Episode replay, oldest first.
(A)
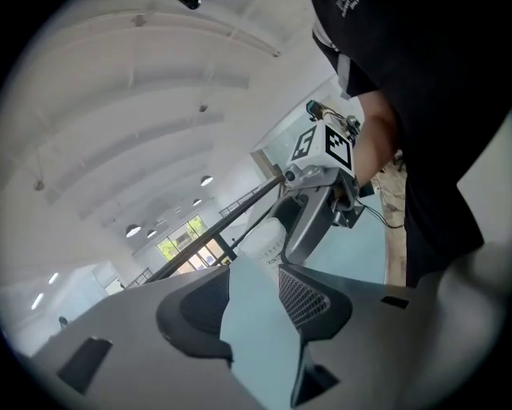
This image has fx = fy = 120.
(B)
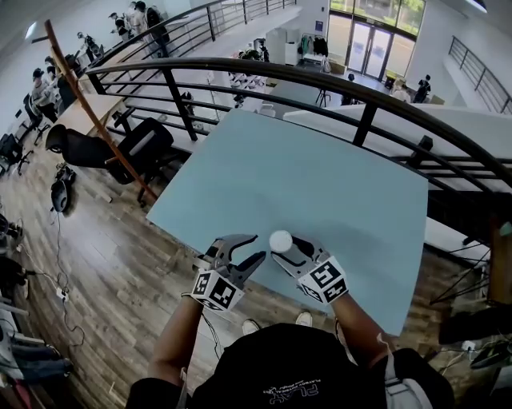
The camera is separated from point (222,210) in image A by 6.67 metres.
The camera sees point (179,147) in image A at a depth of 3.47 metres.
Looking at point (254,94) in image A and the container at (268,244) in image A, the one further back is point (254,94) in image A.
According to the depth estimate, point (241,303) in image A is 0.43 metres from the camera.
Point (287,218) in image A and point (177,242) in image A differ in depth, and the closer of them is point (287,218) in image A.
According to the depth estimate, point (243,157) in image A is 5.08 metres from the camera.
